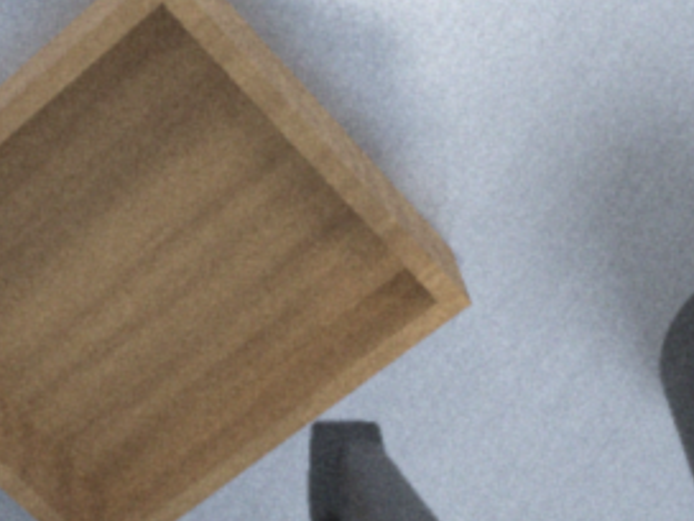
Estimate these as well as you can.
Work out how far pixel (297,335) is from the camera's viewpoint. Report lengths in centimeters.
32.9
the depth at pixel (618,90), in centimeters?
31.1
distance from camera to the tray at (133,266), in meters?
0.317
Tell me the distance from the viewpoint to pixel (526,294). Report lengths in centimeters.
33.3
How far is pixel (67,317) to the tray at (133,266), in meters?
0.021
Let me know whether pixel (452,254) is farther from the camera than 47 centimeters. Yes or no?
no
